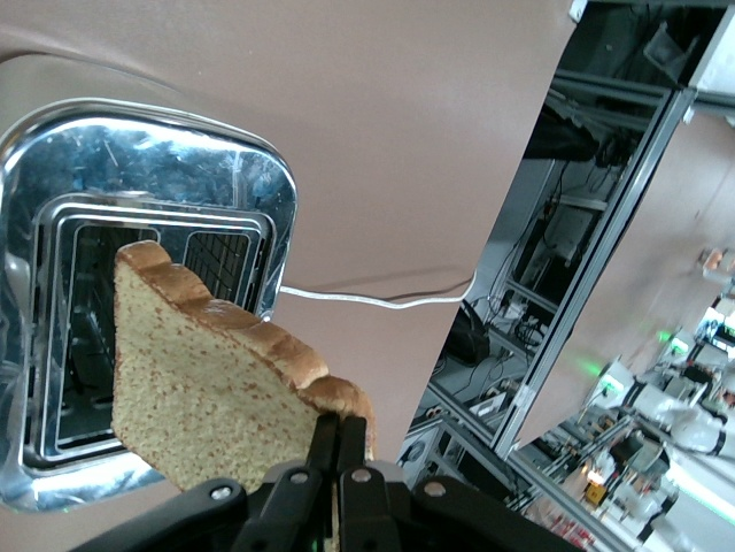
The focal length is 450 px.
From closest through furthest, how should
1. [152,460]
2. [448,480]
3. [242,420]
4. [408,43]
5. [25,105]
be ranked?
[448,480] < [242,420] < [152,460] < [25,105] < [408,43]

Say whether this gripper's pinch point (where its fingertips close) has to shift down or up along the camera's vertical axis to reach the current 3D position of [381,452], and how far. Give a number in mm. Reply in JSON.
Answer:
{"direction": "down", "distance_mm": 289}

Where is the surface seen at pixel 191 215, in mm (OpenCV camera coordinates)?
(-92, -32, 226)

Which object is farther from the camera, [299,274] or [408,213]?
[408,213]

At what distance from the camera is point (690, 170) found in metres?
1.27

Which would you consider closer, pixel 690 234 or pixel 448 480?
pixel 448 480

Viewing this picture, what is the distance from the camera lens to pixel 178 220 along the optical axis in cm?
22.4

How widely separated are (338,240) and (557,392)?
3.932 feet

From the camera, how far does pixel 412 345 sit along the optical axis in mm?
767

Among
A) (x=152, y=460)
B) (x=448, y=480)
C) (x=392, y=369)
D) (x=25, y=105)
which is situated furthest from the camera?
(x=392, y=369)

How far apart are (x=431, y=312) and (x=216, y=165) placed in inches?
22.51

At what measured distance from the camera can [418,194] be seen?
60.0 centimetres

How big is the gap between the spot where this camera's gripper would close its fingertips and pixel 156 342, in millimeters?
85

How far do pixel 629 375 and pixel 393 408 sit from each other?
1.32 meters

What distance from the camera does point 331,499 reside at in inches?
5.00

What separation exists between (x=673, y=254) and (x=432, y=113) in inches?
57.02

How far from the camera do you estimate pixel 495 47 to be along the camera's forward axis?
1.842 feet

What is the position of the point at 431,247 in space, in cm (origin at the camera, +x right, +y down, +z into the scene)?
(9.1, -4.5, 67.0)

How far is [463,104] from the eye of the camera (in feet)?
1.88

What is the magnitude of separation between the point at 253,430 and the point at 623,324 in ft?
5.59

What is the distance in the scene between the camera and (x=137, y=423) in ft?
0.65

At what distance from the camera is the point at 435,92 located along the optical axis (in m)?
0.53

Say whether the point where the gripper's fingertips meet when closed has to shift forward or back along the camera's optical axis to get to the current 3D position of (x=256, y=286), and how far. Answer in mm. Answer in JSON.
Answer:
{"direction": "forward", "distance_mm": 116}

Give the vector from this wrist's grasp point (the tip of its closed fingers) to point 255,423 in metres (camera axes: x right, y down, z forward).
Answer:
(-0.034, -0.003, 0.009)

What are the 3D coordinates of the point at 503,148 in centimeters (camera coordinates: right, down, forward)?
(20.1, -19.4, 66.9)

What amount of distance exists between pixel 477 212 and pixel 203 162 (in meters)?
0.55

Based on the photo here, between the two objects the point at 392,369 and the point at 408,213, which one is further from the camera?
the point at 392,369
